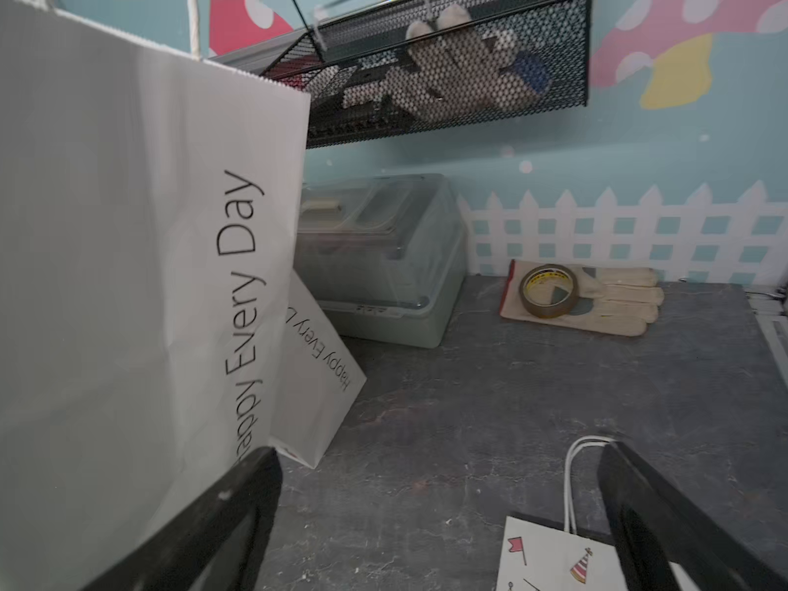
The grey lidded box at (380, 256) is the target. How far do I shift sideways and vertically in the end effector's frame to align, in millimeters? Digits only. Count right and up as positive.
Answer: (-83, -85)
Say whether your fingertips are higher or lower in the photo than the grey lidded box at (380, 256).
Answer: lower
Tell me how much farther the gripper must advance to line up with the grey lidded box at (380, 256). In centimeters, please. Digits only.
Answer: 37.0
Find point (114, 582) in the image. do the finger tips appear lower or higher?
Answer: higher
